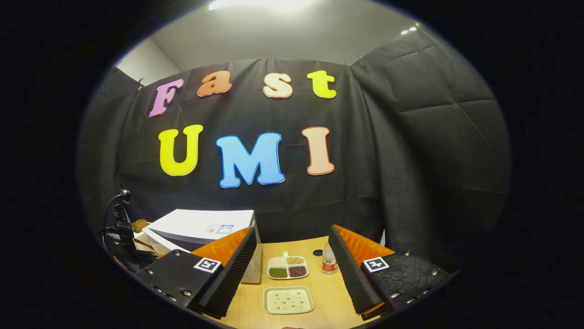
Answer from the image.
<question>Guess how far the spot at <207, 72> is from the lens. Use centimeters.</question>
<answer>Somewhere near 66.9 cm.</answer>
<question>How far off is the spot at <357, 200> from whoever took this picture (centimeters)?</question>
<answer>About 79.7 cm from the camera.</answer>
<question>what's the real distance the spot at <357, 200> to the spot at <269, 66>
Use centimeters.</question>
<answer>Somewhere around 116.5 cm.</answer>
